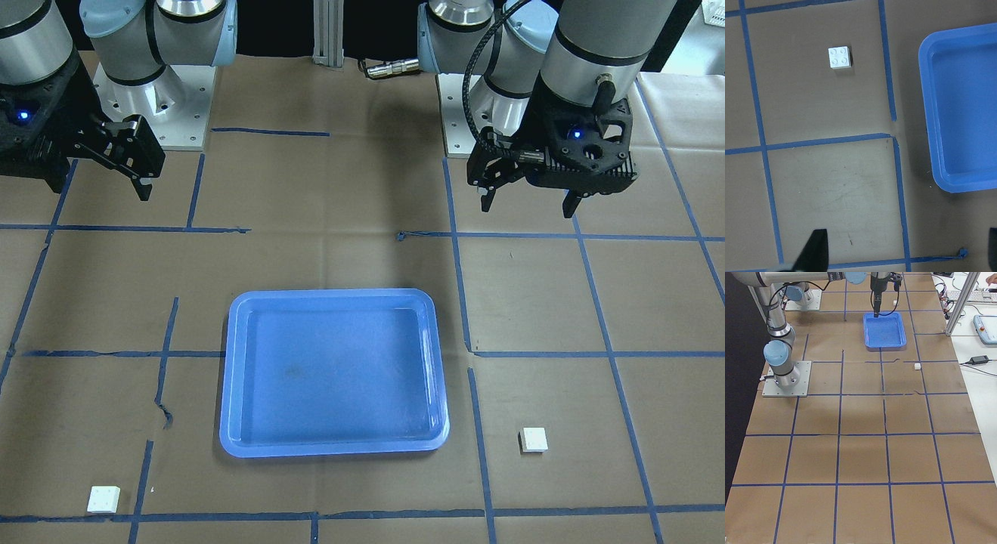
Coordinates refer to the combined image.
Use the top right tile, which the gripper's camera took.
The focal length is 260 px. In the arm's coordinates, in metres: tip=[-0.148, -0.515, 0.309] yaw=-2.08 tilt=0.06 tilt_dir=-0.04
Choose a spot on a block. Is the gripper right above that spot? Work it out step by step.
Block: at (840, 57)
Where the gripper would land: (902, 158)
Error right in the picture ≈ -0.102 m
Error up in the picture ≈ 0.175 m
Picture right, in the arm's axes = (cos(yaw), sin(yaw)) = (cos(-2.08), sin(-2.08)) = (-0.487, -0.873)
Picture up, in the arm's axes = (-sin(yaw), cos(yaw)) = (0.873, -0.487)
Move = error right * picture right + error up * picture up = -0.102 * (-0.487, -0.873) + 0.175 * (0.873, -0.487) = (0.202, 0.004) m
New position = tip + move = (-0.148, -0.515) + (0.202, 0.004) = (0.054, -0.511) m
Distance to move = sqrt(0.202^2 + 0.004^2) = 0.202 m
Lined up (within 0.02 m)? 0.202 >= 0.02, so no
